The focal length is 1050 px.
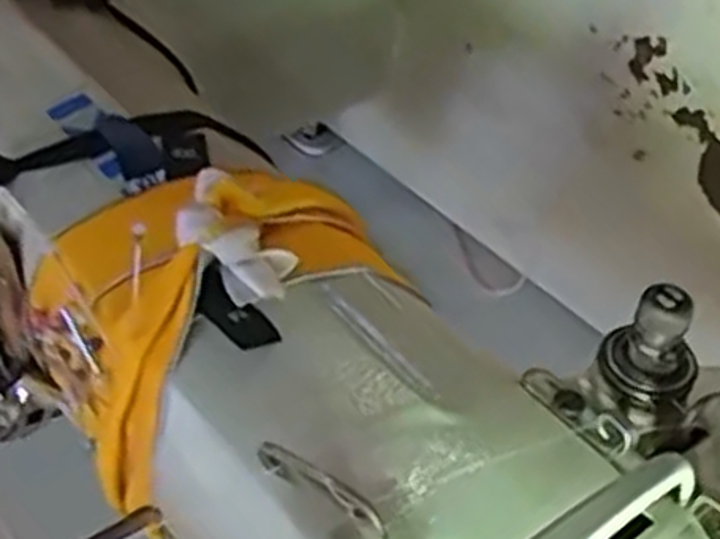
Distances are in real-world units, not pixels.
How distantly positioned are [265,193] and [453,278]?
0.797 ft

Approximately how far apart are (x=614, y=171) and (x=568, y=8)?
0.065 m

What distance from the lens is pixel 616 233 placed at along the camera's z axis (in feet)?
1.353

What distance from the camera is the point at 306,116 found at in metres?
0.482

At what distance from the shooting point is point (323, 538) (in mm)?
222

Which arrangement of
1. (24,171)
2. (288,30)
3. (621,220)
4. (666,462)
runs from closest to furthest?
(666,462), (24,171), (621,220), (288,30)

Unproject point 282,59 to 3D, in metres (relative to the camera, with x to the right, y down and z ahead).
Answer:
(-0.034, -0.092, 0.463)

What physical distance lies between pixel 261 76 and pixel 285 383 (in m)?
0.240

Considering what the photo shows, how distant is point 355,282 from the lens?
271 millimetres

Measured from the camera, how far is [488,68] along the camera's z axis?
1.441 feet

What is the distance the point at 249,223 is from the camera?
0.874 feet

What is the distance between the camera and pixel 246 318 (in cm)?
25.6

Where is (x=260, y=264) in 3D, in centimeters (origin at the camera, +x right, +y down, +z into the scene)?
(-2.5, -0.1, 26.6)

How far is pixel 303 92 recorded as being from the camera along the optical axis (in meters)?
0.475

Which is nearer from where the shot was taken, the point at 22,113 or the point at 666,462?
the point at 666,462

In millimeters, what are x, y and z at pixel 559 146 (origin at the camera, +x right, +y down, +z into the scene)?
(80, -50, 416)

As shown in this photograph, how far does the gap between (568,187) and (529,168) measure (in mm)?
25

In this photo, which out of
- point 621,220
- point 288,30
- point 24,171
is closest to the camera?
point 24,171

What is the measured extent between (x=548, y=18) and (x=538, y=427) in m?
0.214

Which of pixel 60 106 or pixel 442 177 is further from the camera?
pixel 442 177

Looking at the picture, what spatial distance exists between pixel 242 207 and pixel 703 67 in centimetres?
17.7

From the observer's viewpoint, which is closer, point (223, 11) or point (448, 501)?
point (448, 501)

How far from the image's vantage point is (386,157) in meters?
0.508
